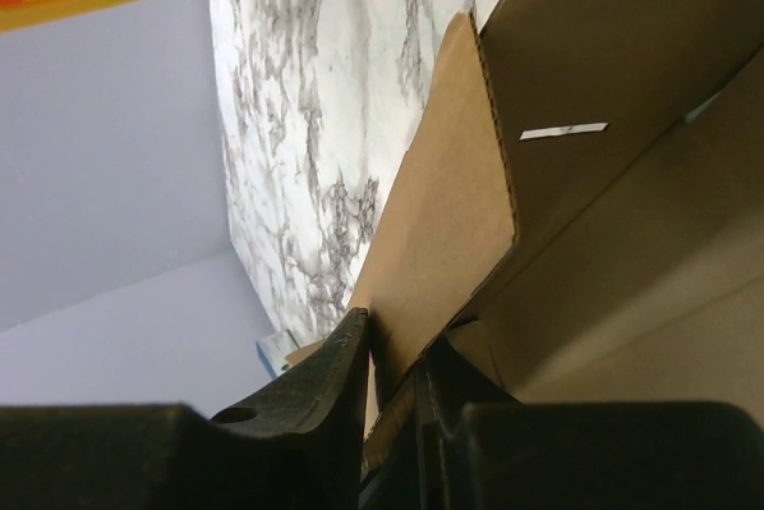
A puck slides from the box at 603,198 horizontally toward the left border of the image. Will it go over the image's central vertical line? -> Yes
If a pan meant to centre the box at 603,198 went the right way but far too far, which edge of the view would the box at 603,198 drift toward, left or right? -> Left
